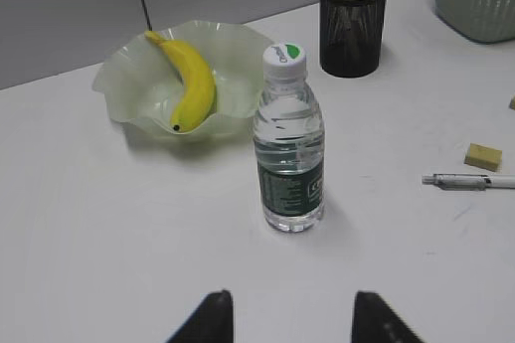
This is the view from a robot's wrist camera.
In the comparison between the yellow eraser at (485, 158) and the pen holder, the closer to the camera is the yellow eraser.
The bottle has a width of 2.2 in.
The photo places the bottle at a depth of 14.5 in.
